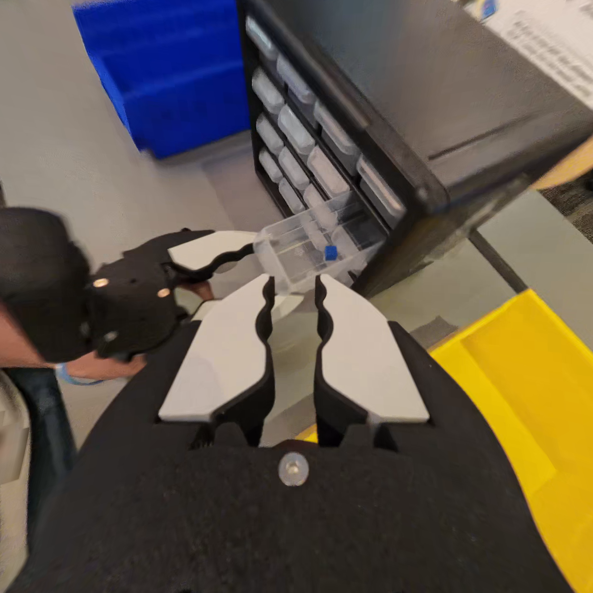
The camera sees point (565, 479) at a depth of 10.8in.
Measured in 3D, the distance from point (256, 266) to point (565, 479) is 17.2in.
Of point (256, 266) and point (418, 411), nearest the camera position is point (418, 411).
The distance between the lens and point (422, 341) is 13.1in.
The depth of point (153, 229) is 14.1in.
